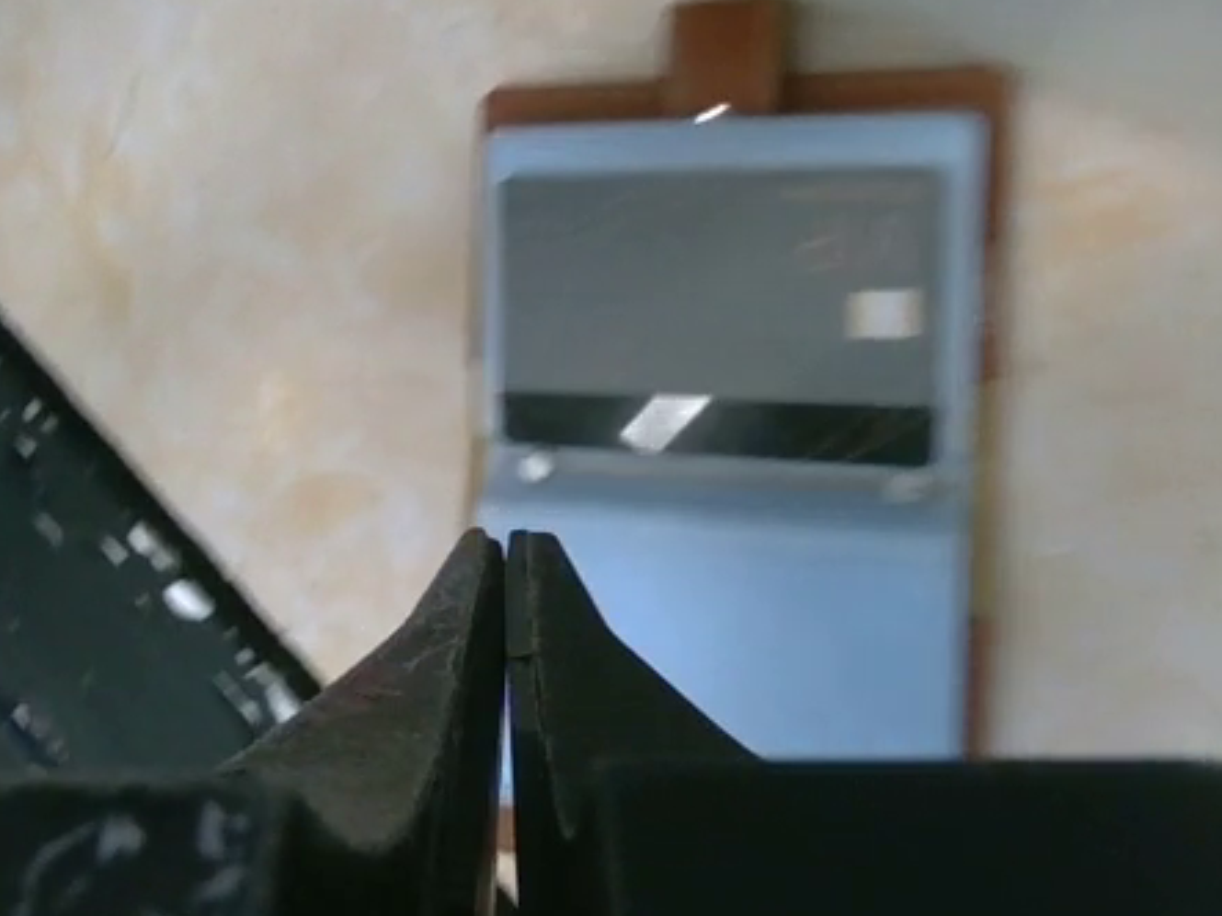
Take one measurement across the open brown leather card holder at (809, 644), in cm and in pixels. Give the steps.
Real size ≈ 10.2 cm
Edges: (476, 367), (997, 382)
Size in the image = √((997 - 476)² + (382 - 367)²) = 521 px
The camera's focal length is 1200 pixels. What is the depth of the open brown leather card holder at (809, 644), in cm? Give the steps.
Depth = focal length × real size / size in the image = 1200 × 10.2 / 521 = 23.5 cm
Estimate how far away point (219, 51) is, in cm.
27.8
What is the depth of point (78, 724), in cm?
28.4
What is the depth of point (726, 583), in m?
0.227
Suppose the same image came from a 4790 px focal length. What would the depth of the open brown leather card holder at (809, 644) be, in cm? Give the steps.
Depth = focal length × real size / size in the image = 4790 × 10.2 / 521 = 93.8 cm
